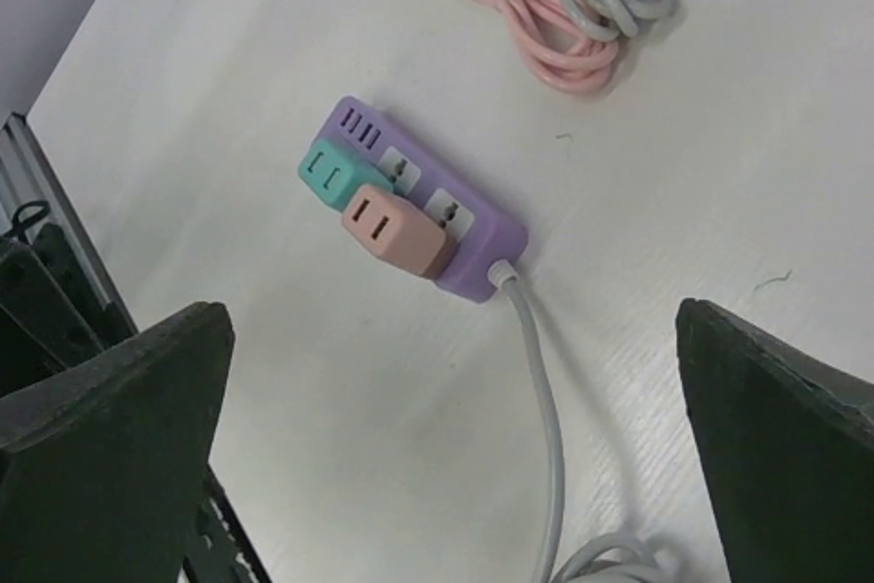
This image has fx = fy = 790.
Pushing the teal plug at pixel (333, 172) in a straight line until it touches the purple socket strip: which way does the teal plug at pixel (333, 172) travel in the camera's view, left or right?
A: right B: left
Answer: A
Does a tool sliding straight from the purple socket strip to the teal plug at pixel (333, 172) move toward the image's left edge?
A: no B: yes
Answer: B
